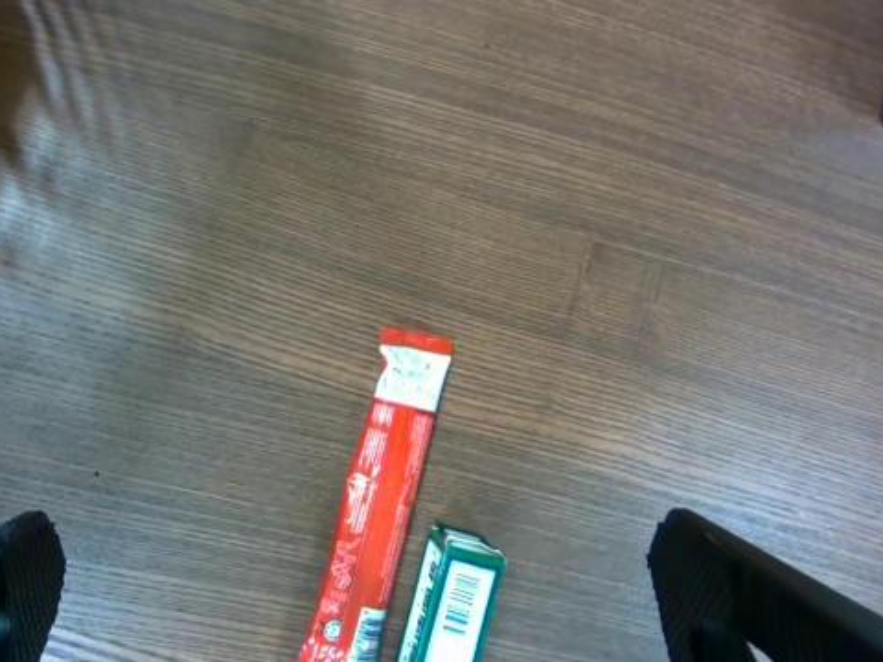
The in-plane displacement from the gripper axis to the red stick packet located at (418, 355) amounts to 2.5 cm to the right and 4.8 cm down.
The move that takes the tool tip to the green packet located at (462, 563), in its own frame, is 3.9 cm to the right, 10.4 cm down and 9.2 cm forward.
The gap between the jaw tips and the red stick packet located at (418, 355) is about 16.2 cm.
